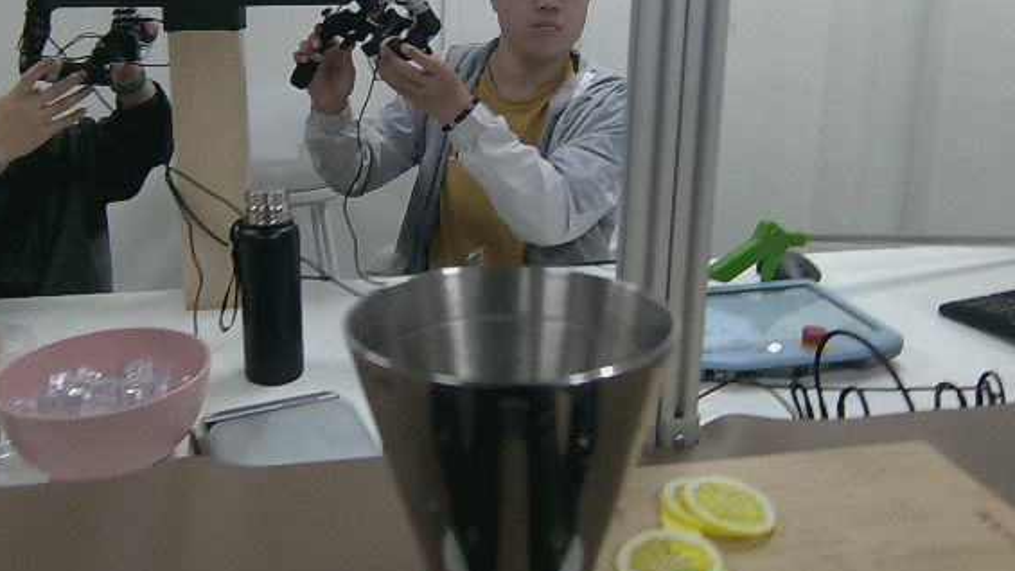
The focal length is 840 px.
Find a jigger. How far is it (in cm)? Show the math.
Position in the image: (502, 491)
Opposite edges: (381, 432), (644, 432)
Size in pixels = 644 − 381 = 263 px
True size ≈ 5.6 cm
Depth = focal length × true size ÷ size in pixels = 840 × 5.6 ÷ 263 = 17.9 cm
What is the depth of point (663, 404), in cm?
62.3
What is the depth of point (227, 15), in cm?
112.5
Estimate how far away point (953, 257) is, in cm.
139.8
